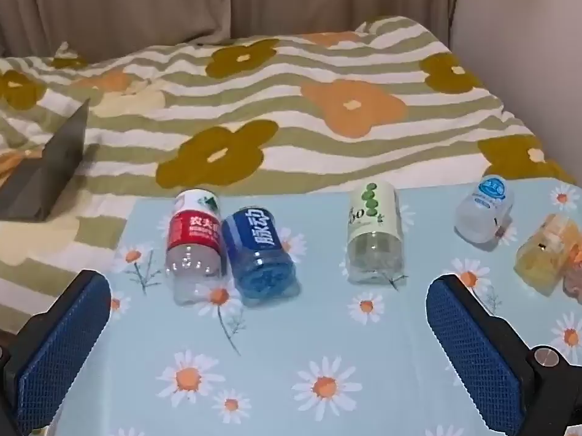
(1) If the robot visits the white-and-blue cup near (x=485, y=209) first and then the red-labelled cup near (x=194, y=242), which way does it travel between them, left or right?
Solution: left
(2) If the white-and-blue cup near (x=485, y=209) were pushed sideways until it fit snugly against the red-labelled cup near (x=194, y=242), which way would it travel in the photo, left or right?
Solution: left
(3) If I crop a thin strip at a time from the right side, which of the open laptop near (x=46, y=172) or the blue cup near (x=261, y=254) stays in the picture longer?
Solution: the open laptop
